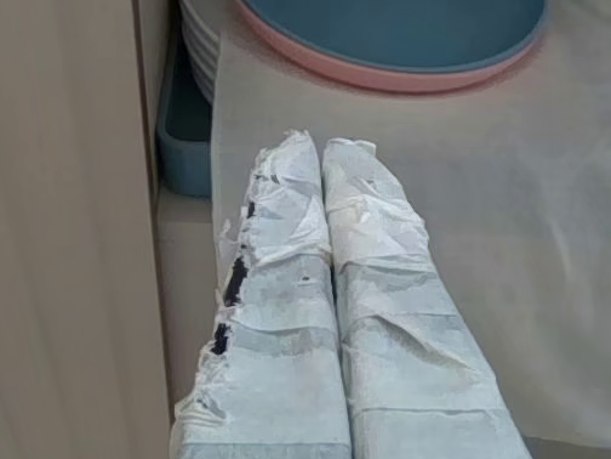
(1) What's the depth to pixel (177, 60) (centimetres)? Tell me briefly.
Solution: In camera coordinates, pixel (177, 60) has a depth of 45.8 cm.
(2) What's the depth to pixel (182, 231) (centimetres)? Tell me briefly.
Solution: In camera coordinates, pixel (182, 231) has a depth of 43.5 cm.
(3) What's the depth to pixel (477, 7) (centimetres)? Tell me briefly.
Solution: In camera coordinates, pixel (477, 7) has a depth of 48.4 cm.
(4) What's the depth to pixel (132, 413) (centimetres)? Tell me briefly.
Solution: In camera coordinates, pixel (132, 413) has a depth of 53.0 cm.
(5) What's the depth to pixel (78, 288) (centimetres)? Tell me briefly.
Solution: In camera coordinates, pixel (78, 288) has a depth of 43.6 cm.
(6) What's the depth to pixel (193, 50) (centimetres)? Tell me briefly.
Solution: In camera coordinates, pixel (193, 50) has a depth of 45.8 cm.
